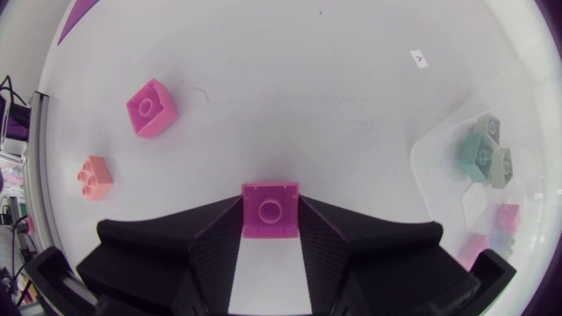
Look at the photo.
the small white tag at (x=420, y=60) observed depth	5.1 in.
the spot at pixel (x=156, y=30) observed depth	6.0 in.
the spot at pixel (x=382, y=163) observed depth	4.9 in.
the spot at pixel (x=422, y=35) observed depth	5.2 in.
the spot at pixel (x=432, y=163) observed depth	4.7 in.
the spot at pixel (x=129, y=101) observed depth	4.7 in.
